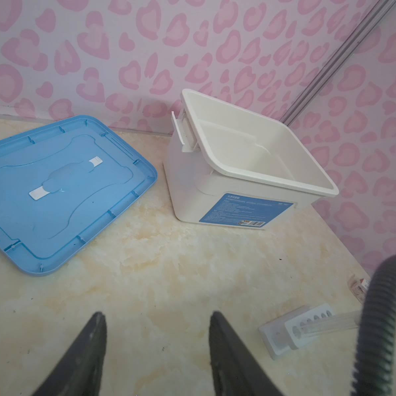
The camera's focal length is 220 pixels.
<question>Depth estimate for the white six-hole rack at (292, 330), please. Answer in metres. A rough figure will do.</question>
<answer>Estimated at 0.40 metres.</answer>
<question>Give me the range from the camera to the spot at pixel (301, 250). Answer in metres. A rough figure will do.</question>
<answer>0.64 metres, roughly.</answer>
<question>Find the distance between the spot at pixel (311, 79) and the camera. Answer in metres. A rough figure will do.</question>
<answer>About 0.85 metres from the camera.</answer>
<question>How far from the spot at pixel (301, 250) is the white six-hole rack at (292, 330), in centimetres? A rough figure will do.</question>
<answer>About 27 centimetres, straight-line.</answer>
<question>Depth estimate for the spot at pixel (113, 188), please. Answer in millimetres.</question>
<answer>Approximately 426 millimetres.</answer>
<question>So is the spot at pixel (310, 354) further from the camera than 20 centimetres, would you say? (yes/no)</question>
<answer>yes</answer>
